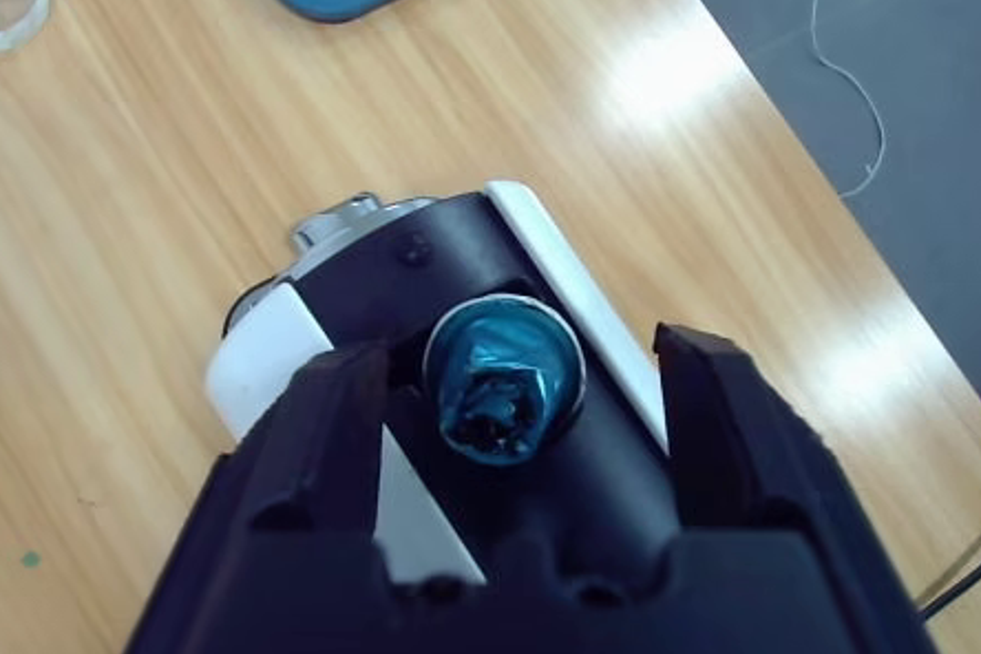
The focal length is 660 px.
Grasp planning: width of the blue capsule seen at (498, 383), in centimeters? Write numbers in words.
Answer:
three centimetres
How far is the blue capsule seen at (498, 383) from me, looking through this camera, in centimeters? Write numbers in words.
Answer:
thirteen centimetres
